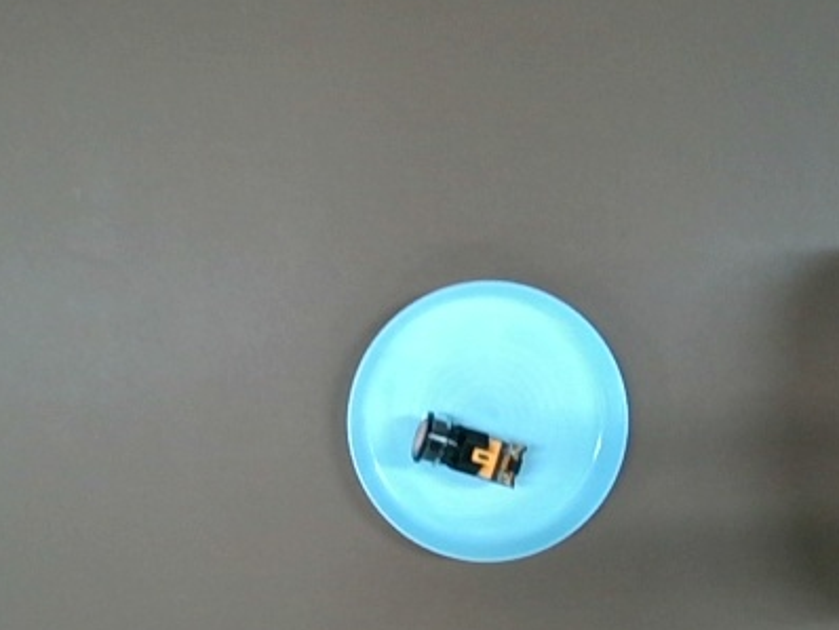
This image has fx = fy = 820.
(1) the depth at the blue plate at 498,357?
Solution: Roughly 21.8 inches from the viewpoint.
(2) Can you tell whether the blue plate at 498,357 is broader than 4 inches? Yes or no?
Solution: yes
